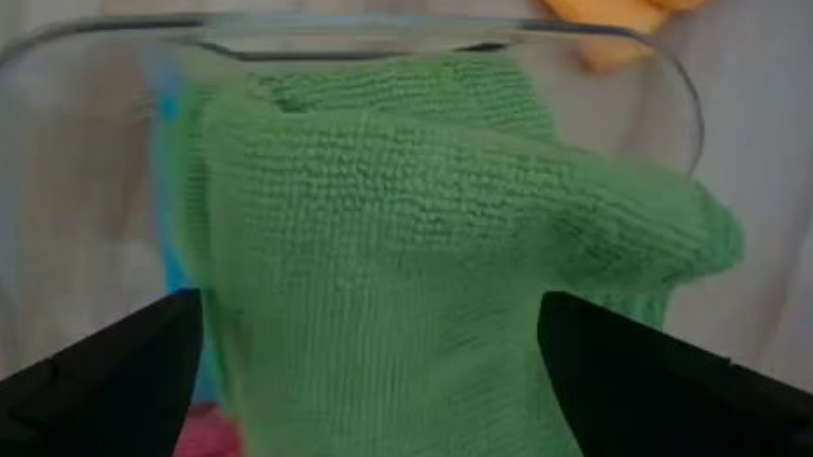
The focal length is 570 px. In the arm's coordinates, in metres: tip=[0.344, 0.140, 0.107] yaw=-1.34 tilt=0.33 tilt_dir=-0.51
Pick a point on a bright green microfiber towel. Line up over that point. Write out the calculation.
Bright green microfiber towel: at (391, 208)
Where the gripper would land: (384, 321)
Offset right in the image ~ -0.004 m
Offset up in the image ~ 0.023 m
Image right, in the arm's axes = (cos(yaw), sin(yaw)) = (cos(-1.34), sin(-1.34)) = (0.229, -0.973)
Image up, in the arm's axes = (-sin(yaw), cos(yaw)) = (0.973, 0.229)
Move = offset right * image right + offset up * image up = -0.004 * (0.229, -0.973) + 0.023 * (0.973, 0.229) = (0.021, 0.009) m
Target = tip + move = (0.344, 0.140) + (0.021, 0.009) = (0.365, 0.149) m
Distance to move = sqrt(0.021**2 + 0.009**2) = 0.023 m
Lined up before the move (within 0.02 m)? 0.023 >= 0.02, so no
